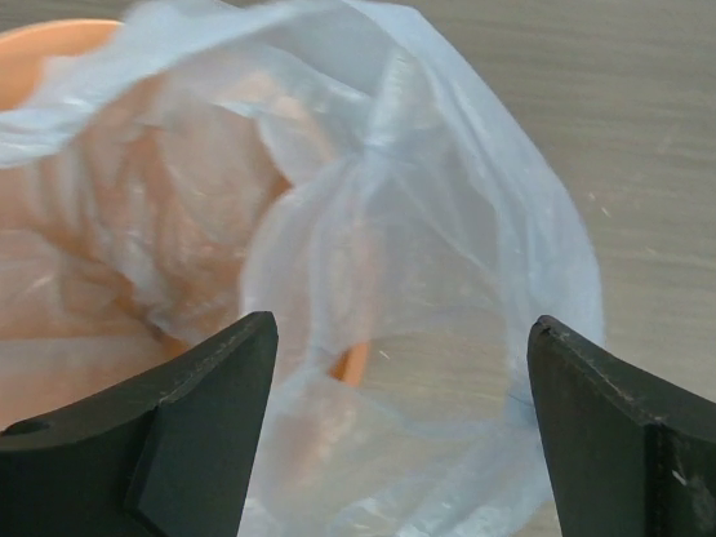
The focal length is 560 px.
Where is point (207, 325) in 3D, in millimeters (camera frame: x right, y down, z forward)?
(-111, 43, 428)

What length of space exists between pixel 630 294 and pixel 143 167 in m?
0.376

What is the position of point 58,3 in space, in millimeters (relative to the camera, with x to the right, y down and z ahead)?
(-264, -235, 513)

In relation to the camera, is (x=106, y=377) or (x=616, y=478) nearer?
(x=616, y=478)

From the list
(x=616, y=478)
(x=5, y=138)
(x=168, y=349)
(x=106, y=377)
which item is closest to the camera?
(x=616, y=478)

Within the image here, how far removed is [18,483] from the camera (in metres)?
0.057

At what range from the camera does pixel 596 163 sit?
451 millimetres

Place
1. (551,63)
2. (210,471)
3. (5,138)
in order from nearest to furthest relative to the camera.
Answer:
(210,471) < (5,138) < (551,63)

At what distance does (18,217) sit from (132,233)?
0.215 feet

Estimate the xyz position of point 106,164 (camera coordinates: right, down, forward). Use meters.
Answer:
(-0.141, -0.059, 0.327)

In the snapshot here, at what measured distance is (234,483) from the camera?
0.398ft

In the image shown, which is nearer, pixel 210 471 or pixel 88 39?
pixel 210 471

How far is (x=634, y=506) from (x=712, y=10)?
514mm

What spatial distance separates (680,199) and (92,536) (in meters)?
0.487

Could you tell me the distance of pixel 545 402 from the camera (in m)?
0.129

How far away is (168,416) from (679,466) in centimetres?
7.2

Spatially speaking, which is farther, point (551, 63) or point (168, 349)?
point (551, 63)

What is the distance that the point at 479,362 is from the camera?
0.460 meters

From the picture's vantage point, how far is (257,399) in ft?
0.454

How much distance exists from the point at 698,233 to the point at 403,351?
266mm

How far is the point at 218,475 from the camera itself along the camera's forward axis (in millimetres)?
111

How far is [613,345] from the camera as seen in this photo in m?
0.446

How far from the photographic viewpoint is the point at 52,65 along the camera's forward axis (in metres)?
0.229
